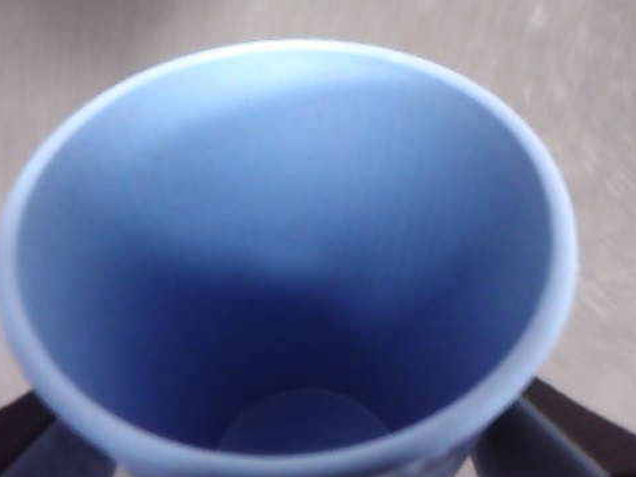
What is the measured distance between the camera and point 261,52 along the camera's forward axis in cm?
10.3

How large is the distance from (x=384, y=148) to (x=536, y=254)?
0.039 m

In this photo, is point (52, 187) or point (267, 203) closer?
point (52, 187)

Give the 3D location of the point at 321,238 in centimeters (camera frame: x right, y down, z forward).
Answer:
(0.1, 0.0, 13.1)

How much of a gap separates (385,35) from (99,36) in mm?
147

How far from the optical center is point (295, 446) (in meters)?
0.153

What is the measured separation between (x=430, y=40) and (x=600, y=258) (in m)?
0.160

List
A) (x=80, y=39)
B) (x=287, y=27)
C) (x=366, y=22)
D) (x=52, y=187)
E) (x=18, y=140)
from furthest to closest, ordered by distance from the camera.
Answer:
1. (x=366, y=22)
2. (x=287, y=27)
3. (x=80, y=39)
4. (x=18, y=140)
5. (x=52, y=187)

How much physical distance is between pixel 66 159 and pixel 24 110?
0.153m

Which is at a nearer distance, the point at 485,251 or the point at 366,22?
the point at 485,251

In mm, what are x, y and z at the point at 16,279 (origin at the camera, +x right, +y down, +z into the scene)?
(-37, 5, 73)

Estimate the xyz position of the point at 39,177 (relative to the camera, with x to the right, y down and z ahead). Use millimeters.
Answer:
(-39, -9, 84)

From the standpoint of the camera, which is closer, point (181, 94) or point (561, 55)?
point (181, 94)

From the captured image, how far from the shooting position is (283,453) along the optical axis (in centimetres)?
15.1

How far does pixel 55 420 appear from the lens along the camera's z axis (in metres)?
0.091

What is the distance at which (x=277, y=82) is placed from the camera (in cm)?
10.7

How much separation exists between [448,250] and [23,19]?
0.199m

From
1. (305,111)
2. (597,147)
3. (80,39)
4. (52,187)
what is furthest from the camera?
(597,147)

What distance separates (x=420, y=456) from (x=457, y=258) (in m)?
0.053

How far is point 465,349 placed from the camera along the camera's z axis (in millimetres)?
108

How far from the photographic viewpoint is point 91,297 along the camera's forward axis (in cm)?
9.5

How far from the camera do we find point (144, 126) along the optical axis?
0.101m

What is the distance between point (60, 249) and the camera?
0.088m
